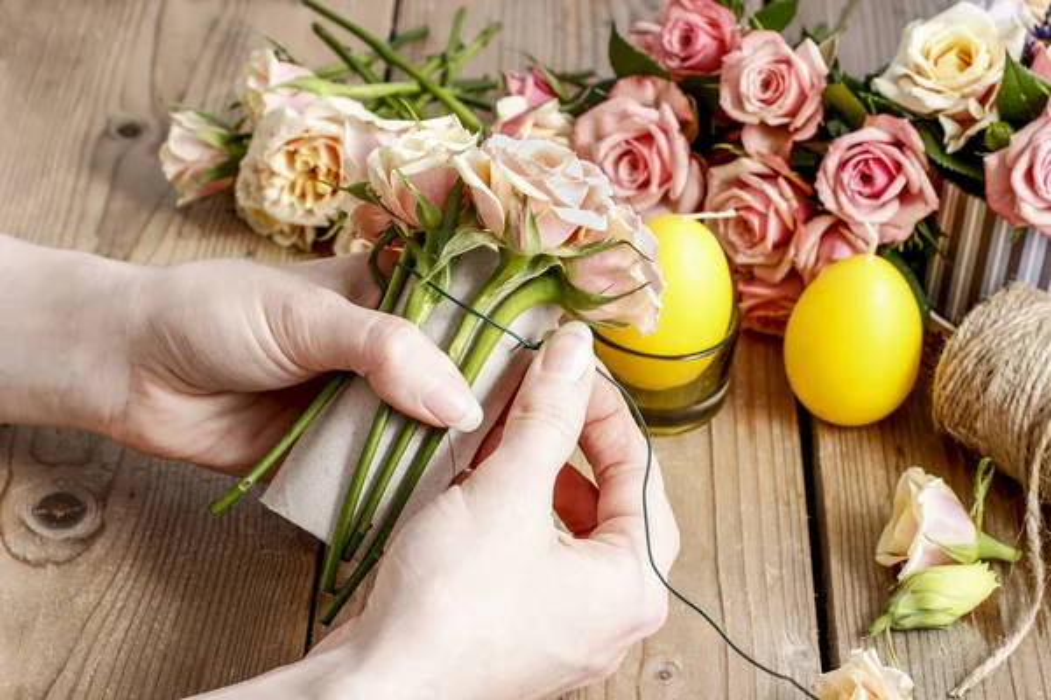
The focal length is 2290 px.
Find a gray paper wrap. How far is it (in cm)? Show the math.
Location: (358, 408)
Edge pixels: (284, 517), (554, 307)
Size in the image = √((554 - 284)² + (517 - 307)²) = 342 px
Physical size ≈ 10.1 cm
Depth = focal length × physical size / size in the image = 2290 × 10.1 / 342 = 67.6 cm
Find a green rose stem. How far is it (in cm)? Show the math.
Location: (433, 438)
Edge pixels: (324, 623), (545, 273)
Size in the image = √((545 - 324)² + (623 - 273)²) = 414 px
Physical size ≈ 12.2 cm
Depth = focal length × physical size / size in the image = 2290 × 12.2 / 414 = 67.5 cm
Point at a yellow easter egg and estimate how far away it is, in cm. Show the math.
Location: (680, 310)
Edge pixels: (647, 389), (708, 230)
Size in the image = √((708 - 647)² + (389 - 230)²) = 170 px
Physical size ≈ 5.7 cm
Depth = focal length × physical size / size in the image = 2290 × 5.7 / 170 = 76.8 cm
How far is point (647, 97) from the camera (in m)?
0.836
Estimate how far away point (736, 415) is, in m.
0.807
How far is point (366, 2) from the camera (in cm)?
99.9
